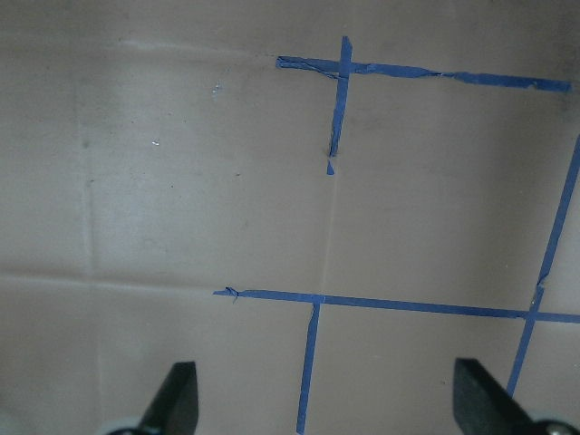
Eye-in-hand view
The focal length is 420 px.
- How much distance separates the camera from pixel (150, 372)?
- around 49.5 centimetres
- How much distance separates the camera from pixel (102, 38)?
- around 38.7 centimetres
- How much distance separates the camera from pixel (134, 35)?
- around 38.6 centimetres
